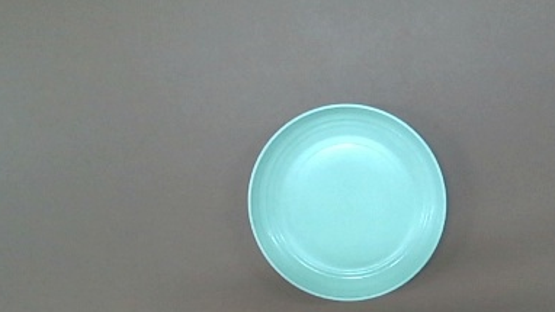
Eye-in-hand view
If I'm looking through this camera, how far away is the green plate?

0.579m

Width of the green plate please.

0.195m

